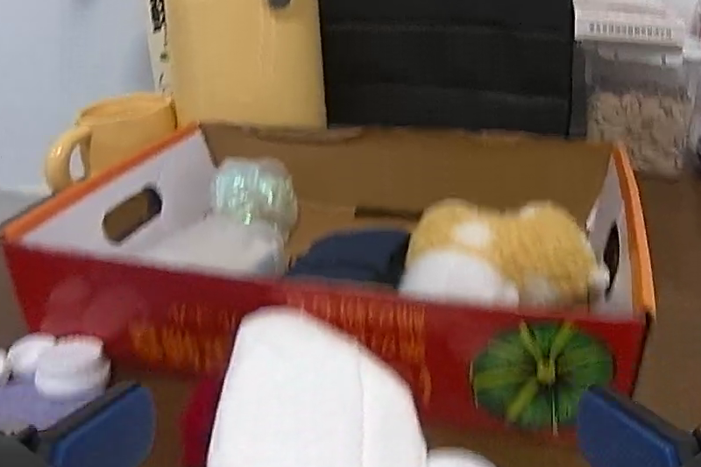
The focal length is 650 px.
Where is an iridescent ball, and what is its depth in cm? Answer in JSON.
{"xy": [254, 192], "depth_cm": 43.2}
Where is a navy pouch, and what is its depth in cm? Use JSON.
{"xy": [353, 256], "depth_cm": 36.8}
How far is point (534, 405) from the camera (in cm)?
26.0
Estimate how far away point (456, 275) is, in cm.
31.3
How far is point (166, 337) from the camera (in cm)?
30.5
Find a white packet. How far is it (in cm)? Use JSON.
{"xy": [226, 247], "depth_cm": 37.1}
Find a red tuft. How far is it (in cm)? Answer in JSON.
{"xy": [197, 418], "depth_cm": 25.8}
